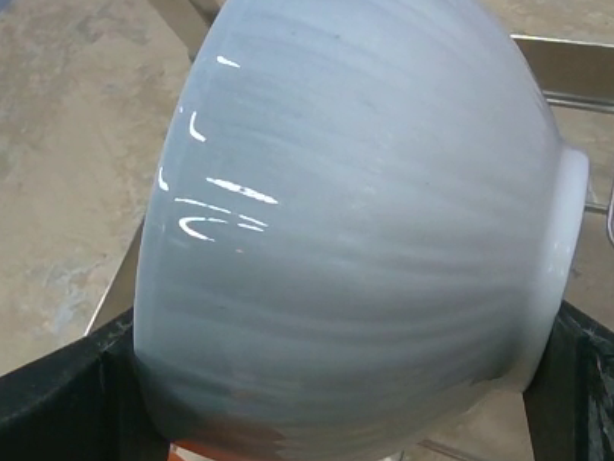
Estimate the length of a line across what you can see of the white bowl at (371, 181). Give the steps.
True span ~ 6.7 cm
Edge pixels: (160, 166), (568, 273)
Apparent span = sqrt((568 - 160)**2 + (273 - 166)**2) = 422 px
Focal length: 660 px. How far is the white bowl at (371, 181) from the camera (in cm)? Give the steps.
Depth = focal length * true span / apparent span = 660 * 6.7 / 422 = 10.5 cm
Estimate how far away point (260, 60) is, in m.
0.097
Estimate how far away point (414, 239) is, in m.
0.097
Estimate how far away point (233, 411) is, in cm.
10.2
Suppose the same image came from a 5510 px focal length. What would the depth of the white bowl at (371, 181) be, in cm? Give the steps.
Depth = focal length * true span / apparent span = 5510 * 6.7 / 422 = 87.5 cm
